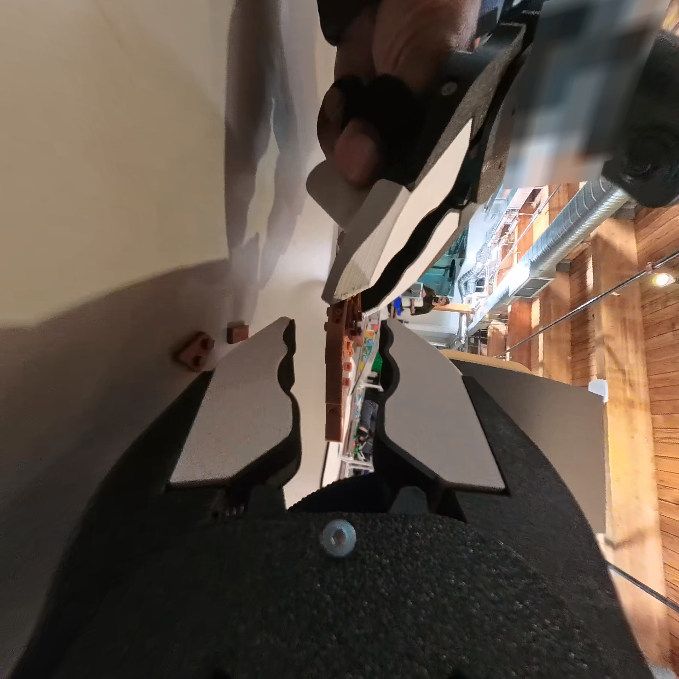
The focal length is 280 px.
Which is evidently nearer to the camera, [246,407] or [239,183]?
[246,407]

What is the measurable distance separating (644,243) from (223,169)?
182.72 inches

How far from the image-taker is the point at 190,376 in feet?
0.399

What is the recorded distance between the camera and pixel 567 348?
4207 millimetres

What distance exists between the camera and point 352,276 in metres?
0.125

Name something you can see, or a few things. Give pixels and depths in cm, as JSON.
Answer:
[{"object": "tabletop", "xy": [110, 184], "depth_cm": 8.0}, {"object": "assembly", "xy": [336, 378], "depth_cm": 13.0}]

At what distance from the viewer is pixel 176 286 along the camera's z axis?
0.108 meters

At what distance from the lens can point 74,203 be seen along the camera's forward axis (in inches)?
2.84

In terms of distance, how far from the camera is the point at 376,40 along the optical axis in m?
0.134

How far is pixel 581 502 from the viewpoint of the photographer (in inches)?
22.28

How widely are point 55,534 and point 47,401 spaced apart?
0.038 metres

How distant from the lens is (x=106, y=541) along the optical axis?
0.170 ft

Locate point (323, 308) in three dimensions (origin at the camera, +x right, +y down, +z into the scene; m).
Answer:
(-0.018, -0.034, 0.313)

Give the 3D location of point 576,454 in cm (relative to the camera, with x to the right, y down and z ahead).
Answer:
(48.7, 23.6, 58.4)

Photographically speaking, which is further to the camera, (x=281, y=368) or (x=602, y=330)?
(x=602, y=330)

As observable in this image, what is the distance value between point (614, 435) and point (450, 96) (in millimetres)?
3937

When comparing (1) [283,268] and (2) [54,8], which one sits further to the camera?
(1) [283,268]
